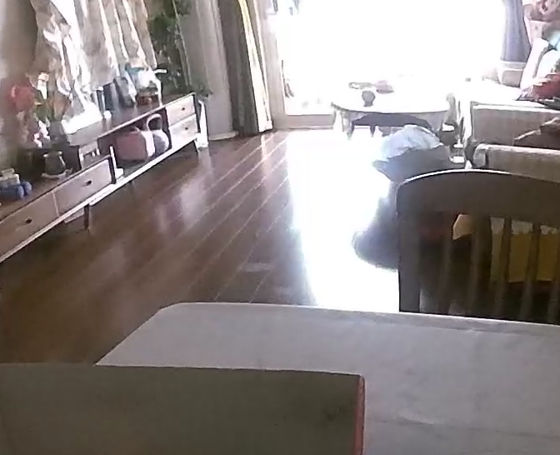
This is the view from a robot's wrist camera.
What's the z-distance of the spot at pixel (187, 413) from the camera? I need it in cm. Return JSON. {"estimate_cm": 41}
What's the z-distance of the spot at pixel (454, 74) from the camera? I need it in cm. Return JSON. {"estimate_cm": 468}
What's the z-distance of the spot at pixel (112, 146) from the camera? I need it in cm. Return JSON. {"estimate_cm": 372}
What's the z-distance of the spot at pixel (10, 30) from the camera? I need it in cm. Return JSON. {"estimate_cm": 305}
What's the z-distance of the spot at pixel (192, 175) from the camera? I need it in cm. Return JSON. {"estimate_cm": 416}
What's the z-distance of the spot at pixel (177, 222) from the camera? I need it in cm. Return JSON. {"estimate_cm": 332}
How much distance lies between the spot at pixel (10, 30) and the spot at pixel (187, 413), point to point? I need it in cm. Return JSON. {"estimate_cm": 322}
